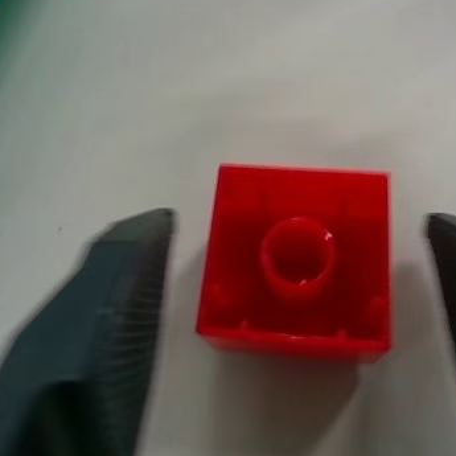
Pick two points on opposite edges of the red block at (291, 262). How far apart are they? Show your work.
Physical size: about 3.4 cm
Edge pixels: (207, 258), (389, 268)
Apparent size = sqrt((389 - 207)^2 + (268 - 258)^2) = 182 px
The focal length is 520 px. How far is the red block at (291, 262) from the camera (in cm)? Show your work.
Distance from the camera = focal length * physical size / apparent size = 520 * 3.4 / 182 = 9.7 cm
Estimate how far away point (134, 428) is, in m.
0.074
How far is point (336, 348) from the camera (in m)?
0.090
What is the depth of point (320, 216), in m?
0.104
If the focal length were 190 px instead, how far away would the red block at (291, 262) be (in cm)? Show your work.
Distance from the camera = focal length * physical size / apparent size = 190 * 3.4 / 182 = 3.5 cm
